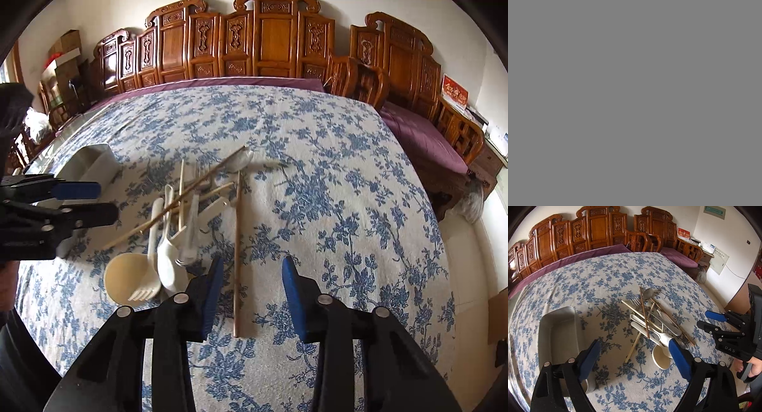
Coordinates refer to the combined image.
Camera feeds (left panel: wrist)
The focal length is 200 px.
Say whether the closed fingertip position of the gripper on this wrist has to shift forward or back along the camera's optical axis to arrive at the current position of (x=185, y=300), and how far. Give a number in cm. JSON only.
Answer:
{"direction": "back", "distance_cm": 5.5}

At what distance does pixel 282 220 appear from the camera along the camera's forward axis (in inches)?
8.72

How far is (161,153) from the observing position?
0.313 meters

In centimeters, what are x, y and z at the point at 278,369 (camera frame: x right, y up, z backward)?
(2.2, -13.5, -12.9)

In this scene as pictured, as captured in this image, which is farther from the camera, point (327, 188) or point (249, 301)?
point (327, 188)

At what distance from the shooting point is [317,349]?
13.8 cm

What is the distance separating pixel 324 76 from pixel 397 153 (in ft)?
3.000

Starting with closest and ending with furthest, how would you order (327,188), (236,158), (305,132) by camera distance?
(327,188) → (236,158) → (305,132)

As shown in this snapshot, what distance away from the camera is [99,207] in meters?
0.115

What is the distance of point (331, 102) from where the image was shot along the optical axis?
1.482 feet

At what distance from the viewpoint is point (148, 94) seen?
57.4 cm

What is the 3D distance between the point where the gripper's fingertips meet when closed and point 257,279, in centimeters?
5.9

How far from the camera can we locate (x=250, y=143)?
316 mm

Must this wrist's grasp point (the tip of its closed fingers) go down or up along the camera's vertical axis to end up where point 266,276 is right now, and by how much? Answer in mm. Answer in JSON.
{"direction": "down", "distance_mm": 24}

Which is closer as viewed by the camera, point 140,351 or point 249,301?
point 140,351

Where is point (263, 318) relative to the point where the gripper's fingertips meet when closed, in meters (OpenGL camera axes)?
(0.009, -0.058, -0.030)

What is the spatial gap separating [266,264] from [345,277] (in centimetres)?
8.5

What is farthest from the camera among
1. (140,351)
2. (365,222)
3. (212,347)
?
(365,222)

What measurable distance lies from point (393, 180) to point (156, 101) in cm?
67.8

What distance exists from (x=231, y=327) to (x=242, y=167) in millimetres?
211

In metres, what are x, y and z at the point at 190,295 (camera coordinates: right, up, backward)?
(-0.029, -0.037, -0.080)

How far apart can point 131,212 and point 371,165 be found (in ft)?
1.272

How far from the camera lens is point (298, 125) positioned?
35.6 centimetres

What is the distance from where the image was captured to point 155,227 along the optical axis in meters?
0.203

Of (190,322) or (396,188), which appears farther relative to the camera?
(396,188)

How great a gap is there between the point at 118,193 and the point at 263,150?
0.805 ft

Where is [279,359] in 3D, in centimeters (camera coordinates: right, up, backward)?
(2.3, -12.6, -13.5)
